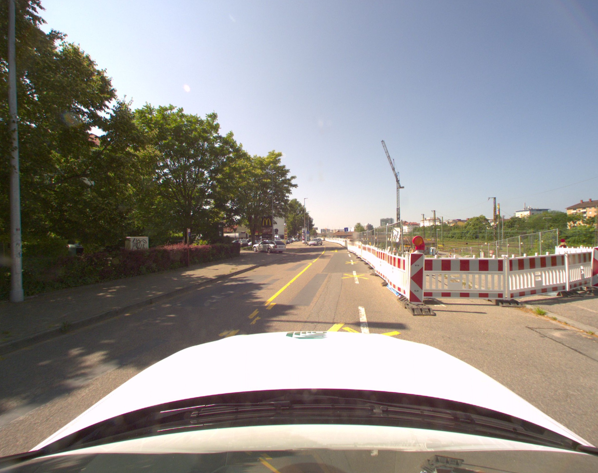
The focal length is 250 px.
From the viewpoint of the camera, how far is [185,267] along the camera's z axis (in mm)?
13173

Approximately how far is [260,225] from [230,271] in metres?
23.8

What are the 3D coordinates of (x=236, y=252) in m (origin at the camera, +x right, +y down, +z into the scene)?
(-4.98, 1.24, 20.15)

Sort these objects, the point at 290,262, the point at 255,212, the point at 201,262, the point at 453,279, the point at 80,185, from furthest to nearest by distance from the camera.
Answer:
the point at 255,212
the point at 290,262
the point at 201,262
the point at 80,185
the point at 453,279

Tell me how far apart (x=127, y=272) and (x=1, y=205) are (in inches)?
158

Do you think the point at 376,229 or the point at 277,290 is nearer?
the point at 277,290

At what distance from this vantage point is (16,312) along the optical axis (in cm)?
529

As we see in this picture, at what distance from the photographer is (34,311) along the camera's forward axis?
540 centimetres

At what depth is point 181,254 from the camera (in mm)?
12831

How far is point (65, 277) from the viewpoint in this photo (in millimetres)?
7478

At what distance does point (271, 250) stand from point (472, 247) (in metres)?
27.6

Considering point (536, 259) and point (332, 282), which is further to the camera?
point (332, 282)

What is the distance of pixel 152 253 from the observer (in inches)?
430

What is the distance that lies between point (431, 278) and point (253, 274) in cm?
745

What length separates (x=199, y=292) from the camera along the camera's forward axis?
25.4 ft

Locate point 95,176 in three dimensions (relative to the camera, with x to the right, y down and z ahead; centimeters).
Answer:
(-718, -209, 896)

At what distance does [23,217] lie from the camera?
761 centimetres

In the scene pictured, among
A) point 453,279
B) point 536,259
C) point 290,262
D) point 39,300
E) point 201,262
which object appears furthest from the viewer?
point 290,262

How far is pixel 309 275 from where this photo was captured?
10437 millimetres

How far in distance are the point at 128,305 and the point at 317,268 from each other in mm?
8415

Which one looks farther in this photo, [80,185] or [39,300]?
[80,185]

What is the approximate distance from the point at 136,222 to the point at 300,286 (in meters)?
6.91

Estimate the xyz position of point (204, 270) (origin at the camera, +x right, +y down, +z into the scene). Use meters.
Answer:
(-4.65, 1.66, 12.50)
